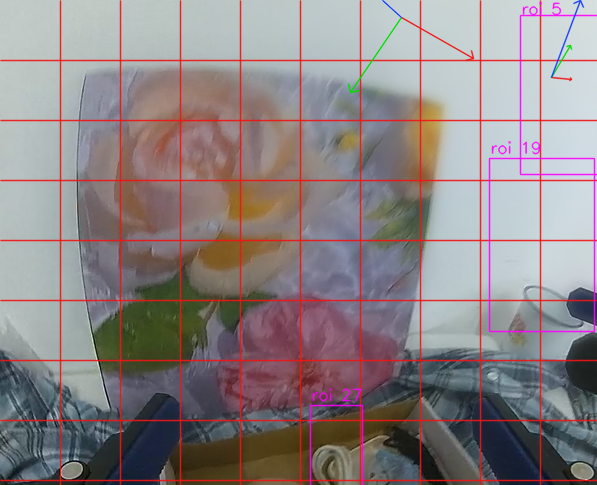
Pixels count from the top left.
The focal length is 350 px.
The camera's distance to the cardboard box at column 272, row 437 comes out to 24.0 cm.
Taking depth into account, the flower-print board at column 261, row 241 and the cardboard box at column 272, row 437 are 15.3 cm apart.
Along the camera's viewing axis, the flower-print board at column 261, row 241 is 26.7 cm out.
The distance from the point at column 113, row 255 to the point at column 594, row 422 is 56.0 cm.
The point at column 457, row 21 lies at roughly 27.9 cm from the camera.
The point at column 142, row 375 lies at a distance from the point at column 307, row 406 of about 15.9 cm.
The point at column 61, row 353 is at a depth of 28.2 cm.
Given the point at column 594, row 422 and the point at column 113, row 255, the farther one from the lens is the point at column 594, row 422.
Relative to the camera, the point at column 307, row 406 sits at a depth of 31.1 cm.
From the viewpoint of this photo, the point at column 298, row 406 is 31.1 cm away.
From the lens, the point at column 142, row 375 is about 26.4 cm away.
